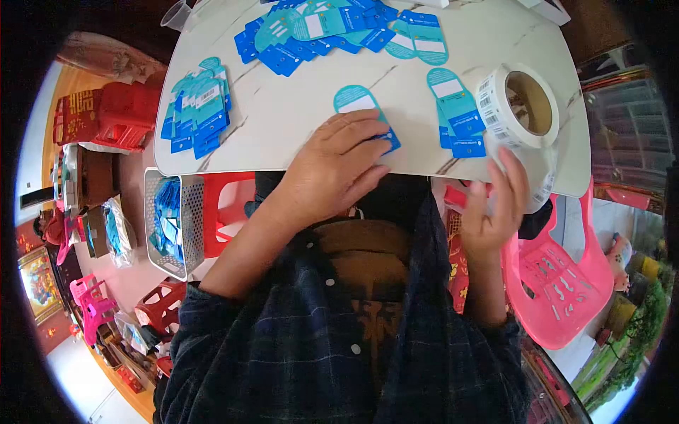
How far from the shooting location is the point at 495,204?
0.18m

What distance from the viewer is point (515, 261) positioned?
1.522 feet

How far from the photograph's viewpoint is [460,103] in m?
0.21

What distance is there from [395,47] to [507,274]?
0.60m

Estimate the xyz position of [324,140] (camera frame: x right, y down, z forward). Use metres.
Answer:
(-0.024, -0.071, 0.197)

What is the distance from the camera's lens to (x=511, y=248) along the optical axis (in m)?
0.45

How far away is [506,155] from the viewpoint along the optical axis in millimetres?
179

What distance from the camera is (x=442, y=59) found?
206mm

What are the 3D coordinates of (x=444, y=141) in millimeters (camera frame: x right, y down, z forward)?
(110, -87, 226)

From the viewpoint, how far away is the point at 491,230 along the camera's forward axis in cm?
19.9

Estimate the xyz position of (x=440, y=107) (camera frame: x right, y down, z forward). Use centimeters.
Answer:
(10.8, -13.0, 21.8)

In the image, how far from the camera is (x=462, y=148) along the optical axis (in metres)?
0.22

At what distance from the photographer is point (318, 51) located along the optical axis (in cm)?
21.3
